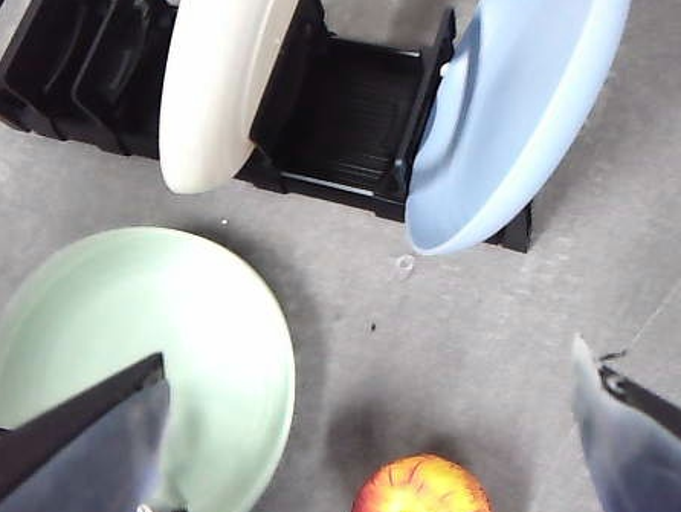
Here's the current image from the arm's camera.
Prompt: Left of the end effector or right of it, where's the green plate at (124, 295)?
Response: Left.

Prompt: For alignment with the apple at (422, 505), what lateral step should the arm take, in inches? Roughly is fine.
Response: Right by 1 in.

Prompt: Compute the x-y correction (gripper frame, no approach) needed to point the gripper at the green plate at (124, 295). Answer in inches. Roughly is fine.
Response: Left by 7 in, down by 5 in.

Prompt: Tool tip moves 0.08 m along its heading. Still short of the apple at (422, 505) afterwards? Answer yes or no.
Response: Yes.

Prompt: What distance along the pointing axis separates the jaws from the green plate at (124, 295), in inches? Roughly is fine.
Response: 12 in.

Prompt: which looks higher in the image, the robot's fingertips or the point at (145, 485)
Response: The robot's fingertips.

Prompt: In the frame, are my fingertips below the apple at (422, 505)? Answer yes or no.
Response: No.

